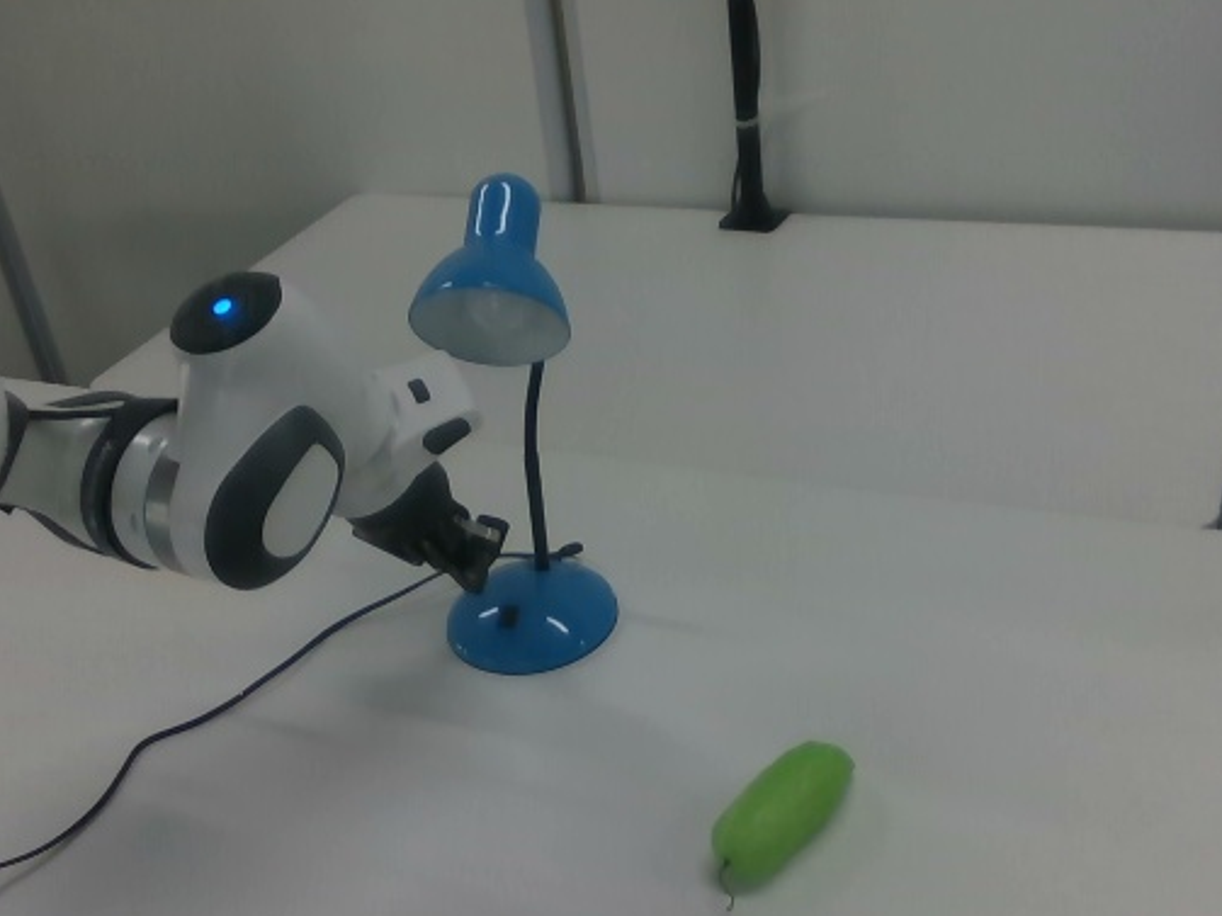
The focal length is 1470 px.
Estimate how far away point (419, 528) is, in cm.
100.4
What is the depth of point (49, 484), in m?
0.860
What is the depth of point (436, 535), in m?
1.042
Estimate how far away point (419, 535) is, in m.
1.008
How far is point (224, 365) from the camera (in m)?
0.829
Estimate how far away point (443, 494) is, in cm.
101.1
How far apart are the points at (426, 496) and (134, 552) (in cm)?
20.3
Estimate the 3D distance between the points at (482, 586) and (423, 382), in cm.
21.4
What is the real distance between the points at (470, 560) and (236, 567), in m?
0.267
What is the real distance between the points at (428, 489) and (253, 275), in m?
0.201
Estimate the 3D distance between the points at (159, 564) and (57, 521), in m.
0.069
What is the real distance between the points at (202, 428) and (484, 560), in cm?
27.5
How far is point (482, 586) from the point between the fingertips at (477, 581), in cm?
1.5
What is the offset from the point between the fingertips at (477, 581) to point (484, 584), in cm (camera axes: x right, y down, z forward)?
0.7, 0.1, -1.9
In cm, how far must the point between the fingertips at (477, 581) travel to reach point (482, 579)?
2.4
